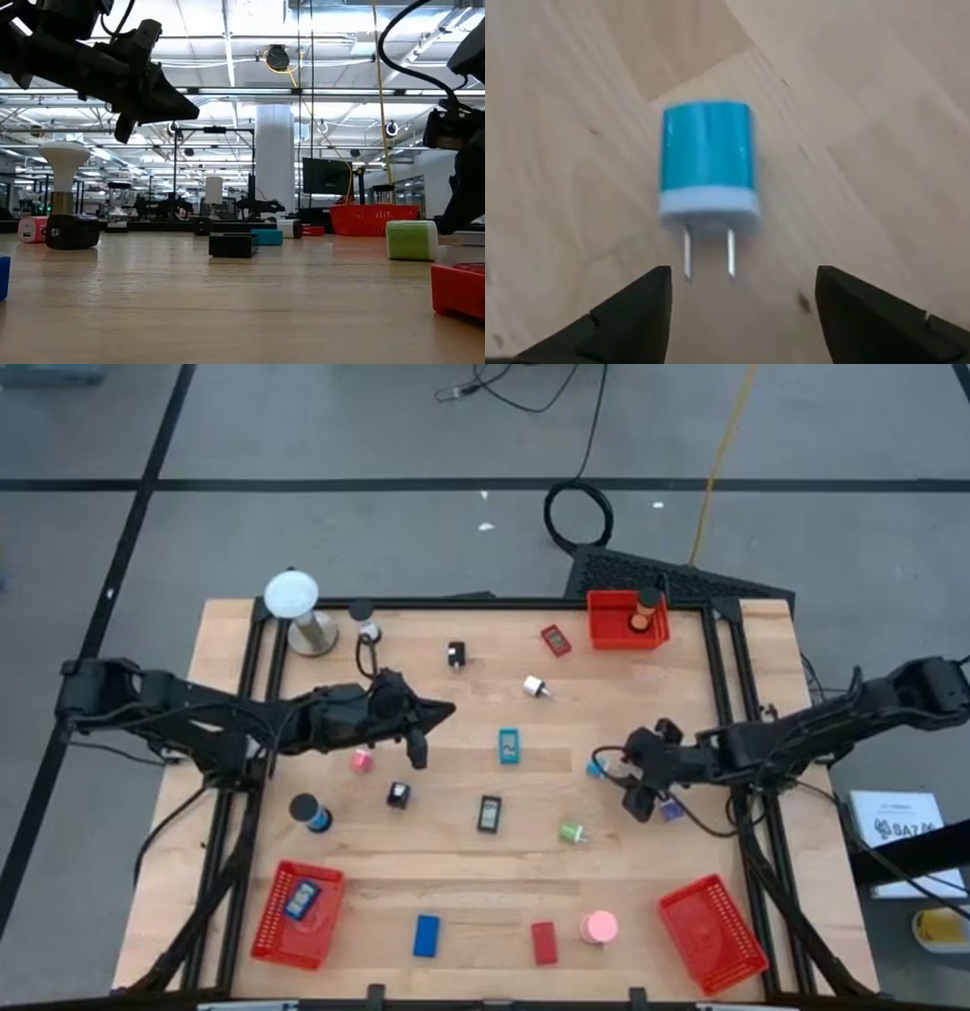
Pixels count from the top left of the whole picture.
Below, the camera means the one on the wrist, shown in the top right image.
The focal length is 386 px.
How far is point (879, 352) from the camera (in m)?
0.074
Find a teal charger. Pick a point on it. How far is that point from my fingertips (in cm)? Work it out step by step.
Where the fingertips would meet: pixel (742, 282), depth ≈ 10.9 cm
Teal charger: pixel (707, 160), depth ≈ 10.7 cm
Ahead = object depth − fingertip depth = 10.7 − 10.9 = -0.2 cm
Right of the fingertips ≈ -1.0 cm
Down from the fingertips ≈ -3.4 cm
Straight-line distance = √(ahead² + right² + down²) = √((-0.2)² + (-1.0)² + (-3.4)²) = 3.5 cm
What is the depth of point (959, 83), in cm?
13.6
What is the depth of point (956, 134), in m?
0.131
